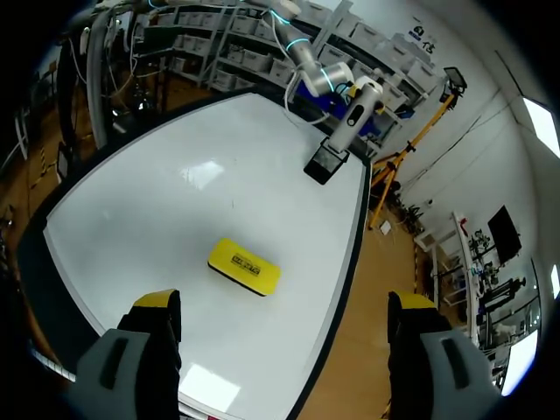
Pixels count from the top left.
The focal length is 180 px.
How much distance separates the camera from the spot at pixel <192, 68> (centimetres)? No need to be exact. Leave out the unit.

202

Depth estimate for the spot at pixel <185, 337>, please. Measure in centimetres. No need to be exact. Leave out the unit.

19

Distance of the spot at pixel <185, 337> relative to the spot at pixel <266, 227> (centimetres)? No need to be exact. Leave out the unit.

24

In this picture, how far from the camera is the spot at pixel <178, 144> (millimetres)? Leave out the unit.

365

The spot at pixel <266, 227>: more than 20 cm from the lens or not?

yes

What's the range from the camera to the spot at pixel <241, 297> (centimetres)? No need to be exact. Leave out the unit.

26

